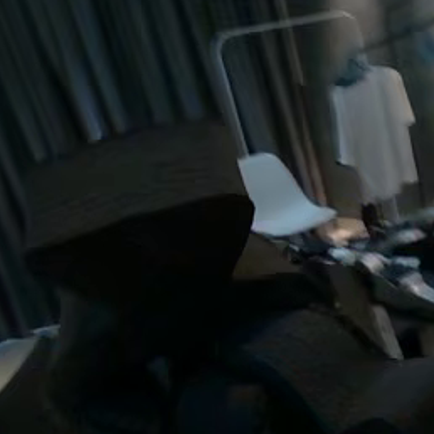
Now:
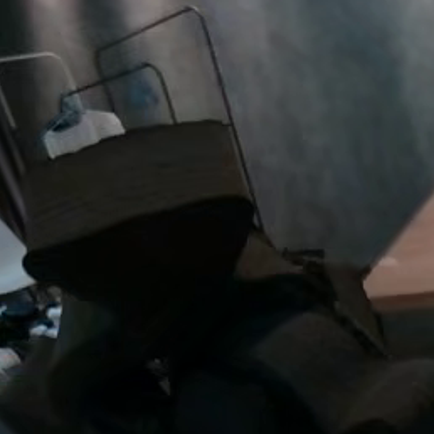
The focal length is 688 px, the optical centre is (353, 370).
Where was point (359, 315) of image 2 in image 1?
on the gripper
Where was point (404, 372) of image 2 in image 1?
on the gripper
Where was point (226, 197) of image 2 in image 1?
on the gripper
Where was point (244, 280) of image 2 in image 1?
on the gripper
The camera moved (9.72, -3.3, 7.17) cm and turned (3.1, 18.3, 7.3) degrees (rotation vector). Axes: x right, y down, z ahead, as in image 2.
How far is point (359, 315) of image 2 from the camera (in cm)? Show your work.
In image 1: it moves with the camera, so can't triangulate
Depth by eye: about 16.5 cm
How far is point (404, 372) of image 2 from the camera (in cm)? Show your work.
In image 1: it moves with the camera, so can't triangulate
Depth by eye: about 12.1 cm
